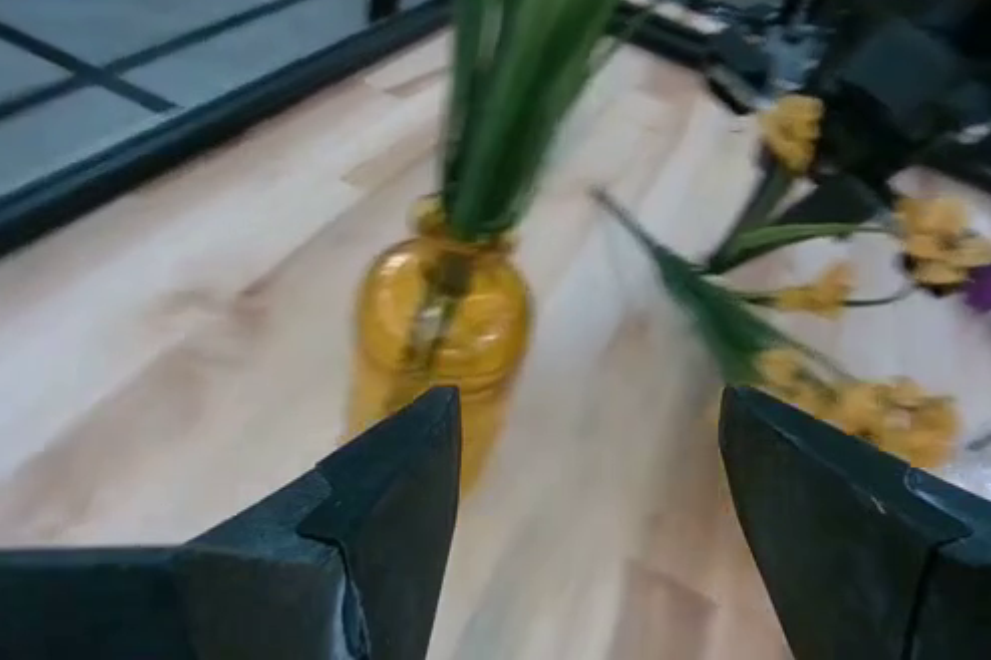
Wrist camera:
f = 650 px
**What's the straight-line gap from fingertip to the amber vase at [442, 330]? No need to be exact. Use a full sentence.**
The amber vase at [442, 330] sits 11 cm from the gripper's fingertips.

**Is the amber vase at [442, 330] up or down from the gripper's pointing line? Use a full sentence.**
For pointing at the amber vase at [442, 330], the required vertical shift in the gripper's own frame is down.

